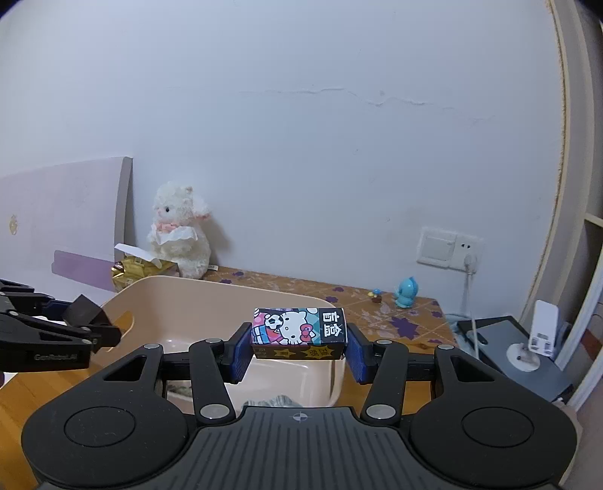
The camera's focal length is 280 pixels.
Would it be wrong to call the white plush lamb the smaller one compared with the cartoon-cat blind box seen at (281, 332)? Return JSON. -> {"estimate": "yes"}
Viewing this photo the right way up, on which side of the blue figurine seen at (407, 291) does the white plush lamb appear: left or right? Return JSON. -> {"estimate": "left"}
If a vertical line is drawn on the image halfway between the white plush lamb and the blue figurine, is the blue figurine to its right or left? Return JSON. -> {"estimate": "right"}
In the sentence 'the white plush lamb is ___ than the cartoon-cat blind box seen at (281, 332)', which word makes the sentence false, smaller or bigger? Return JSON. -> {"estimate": "smaller"}
